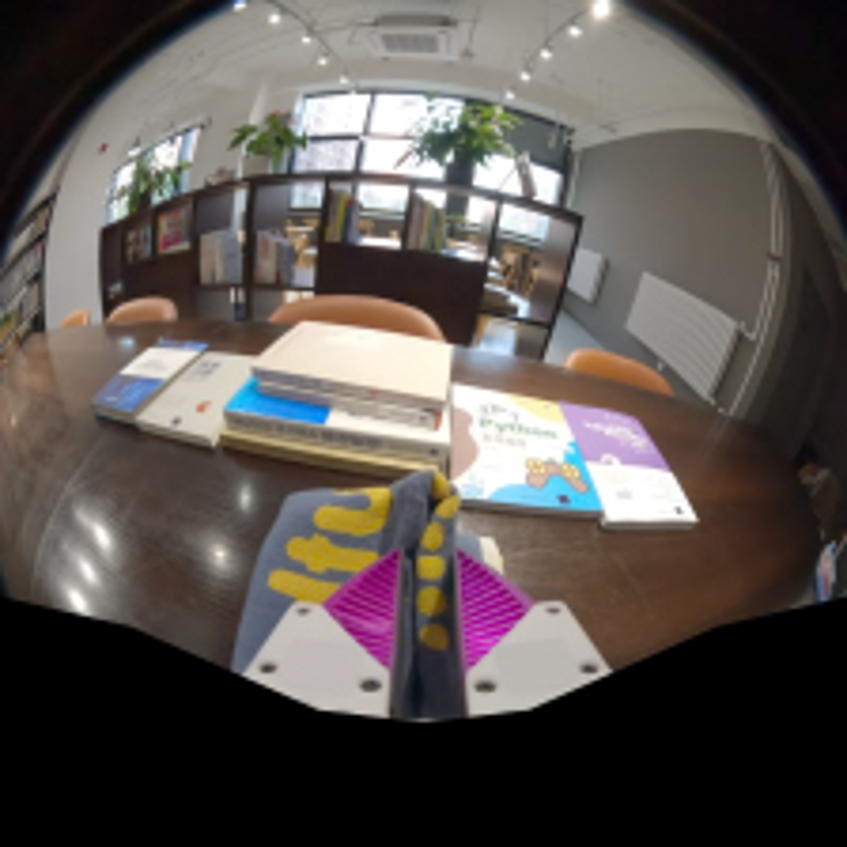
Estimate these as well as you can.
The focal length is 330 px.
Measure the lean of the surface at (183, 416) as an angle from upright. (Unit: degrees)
90
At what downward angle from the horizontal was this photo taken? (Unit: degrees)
36
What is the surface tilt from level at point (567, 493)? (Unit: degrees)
1
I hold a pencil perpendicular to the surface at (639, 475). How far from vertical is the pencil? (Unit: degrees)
1
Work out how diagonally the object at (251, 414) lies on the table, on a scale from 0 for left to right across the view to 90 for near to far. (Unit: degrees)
6
